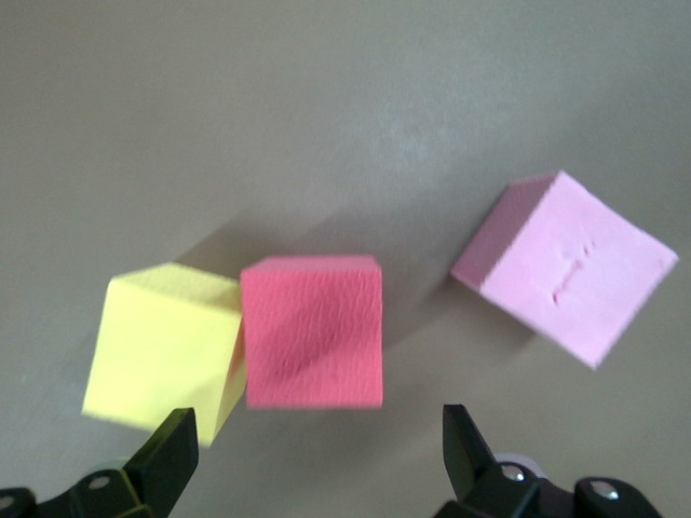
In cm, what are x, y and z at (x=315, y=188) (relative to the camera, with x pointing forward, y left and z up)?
(23.1, 1.8, 4.0)

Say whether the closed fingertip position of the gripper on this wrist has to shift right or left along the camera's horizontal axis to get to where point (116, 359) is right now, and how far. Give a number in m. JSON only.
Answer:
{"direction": "left", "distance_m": 0.093}

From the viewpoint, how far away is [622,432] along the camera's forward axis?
24.4 centimetres

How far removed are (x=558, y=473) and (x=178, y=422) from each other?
225 mm

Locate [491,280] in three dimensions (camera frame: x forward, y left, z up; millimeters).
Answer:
(176, -60, -8)

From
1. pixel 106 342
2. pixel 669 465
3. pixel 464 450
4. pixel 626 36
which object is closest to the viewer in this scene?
pixel 464 450

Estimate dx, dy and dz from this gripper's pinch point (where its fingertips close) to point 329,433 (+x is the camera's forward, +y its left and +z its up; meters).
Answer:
(0.083, 0.000, -0.042)

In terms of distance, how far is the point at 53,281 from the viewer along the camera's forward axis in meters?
0.239

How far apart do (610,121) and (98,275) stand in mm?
299

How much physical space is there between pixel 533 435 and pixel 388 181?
17.1cm

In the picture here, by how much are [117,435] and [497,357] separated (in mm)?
230

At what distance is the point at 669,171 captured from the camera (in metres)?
0.228

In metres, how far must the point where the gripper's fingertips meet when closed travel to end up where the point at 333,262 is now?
0.072

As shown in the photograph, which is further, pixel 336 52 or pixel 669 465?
pixel 669 465

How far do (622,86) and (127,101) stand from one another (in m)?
0.269

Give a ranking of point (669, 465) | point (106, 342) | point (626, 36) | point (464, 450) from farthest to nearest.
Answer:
point (669, 465)
point (626, 36)
point (106, 342)
point (464, 450)

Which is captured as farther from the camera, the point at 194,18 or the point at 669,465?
the point at 669,465

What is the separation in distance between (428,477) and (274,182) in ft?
0.639

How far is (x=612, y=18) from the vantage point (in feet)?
0.720

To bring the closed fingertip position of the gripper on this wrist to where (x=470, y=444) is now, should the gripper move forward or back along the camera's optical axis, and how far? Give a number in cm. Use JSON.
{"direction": "back", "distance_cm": 4.4}

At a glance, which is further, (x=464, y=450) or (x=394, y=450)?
(x=394, y=450)

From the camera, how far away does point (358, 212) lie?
0.232 m

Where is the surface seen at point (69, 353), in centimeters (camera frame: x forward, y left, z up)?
(24.4, 16.4, -5.5)

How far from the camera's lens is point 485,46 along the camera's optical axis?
0.728ft

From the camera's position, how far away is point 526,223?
172 mm

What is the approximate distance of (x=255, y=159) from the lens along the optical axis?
230 mm

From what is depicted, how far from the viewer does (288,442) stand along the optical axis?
24.8 cm
